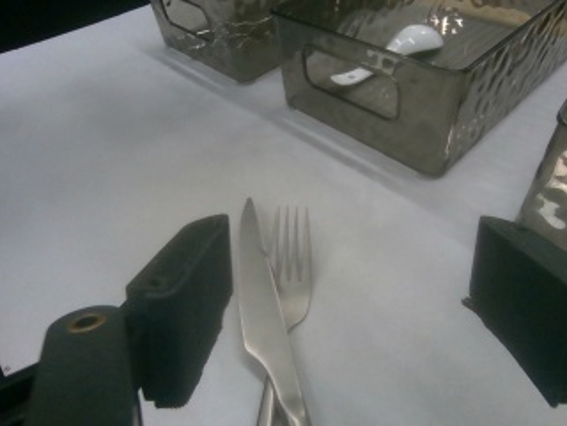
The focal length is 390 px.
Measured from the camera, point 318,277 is 8.2 in away.
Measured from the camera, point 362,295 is 7.8 in away.
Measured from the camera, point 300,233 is 9.2 in away.
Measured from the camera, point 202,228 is 3.6 in away.
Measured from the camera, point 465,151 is 10.1 in away.
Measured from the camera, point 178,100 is 13.9 in away.
